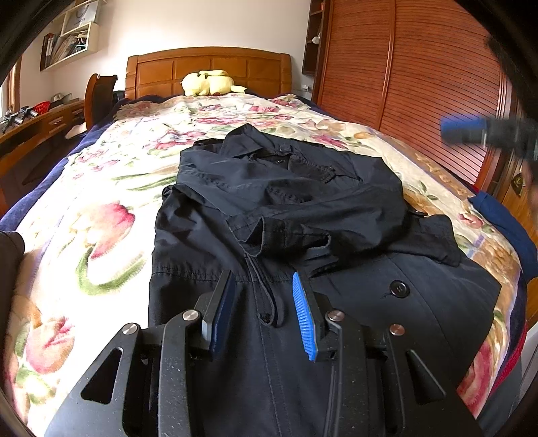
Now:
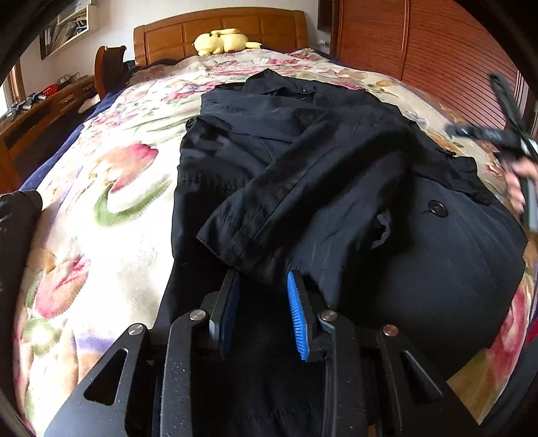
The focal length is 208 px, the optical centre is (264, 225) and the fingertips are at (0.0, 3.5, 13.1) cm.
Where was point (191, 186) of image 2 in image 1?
[163, 278]
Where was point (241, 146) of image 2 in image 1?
[212, 228]
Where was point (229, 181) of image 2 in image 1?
[199, 270]
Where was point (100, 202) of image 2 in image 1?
[80, 268]
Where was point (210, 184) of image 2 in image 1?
[180, 275]
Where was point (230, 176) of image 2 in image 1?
[200, 265]
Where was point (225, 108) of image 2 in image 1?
[200, 177]
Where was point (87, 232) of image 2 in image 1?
[70, 295]
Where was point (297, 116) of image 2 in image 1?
[269, 192]
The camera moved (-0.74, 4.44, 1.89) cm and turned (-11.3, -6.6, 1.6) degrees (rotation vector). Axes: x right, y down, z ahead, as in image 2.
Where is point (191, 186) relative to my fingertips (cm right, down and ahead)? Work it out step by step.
In image 1: (163, 278)
Lens distortion: too large to triangulate
Estimated depth ~ 15.0 cm
Right of the camera ~ -5.5 cm
Down from the camera ~ -3.0 cm
From the fingertips = (right, down, depth) - fingertips = (-5.5, -3.0, 15.0) - (0.0, 3.5, 13.1) = (-5.5, -6.5, 1.9) cm
Between the fingers? no
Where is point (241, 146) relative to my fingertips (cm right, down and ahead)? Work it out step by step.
In image 1: (212, 228)
Lens distortion: too large to triangulate
Estimated depth ~ 21.5 cm
Right of the camera ~ -2.5 cm
Down from the camera ~ -8.7 cm
From the fingertips = (right, down, depth) - fingertips = (-2.5, -8.7, 21.5) - (0.0, 3.5, 13.1) = (-2.5, -12.2, 8.4) cm
Between the fingers? no
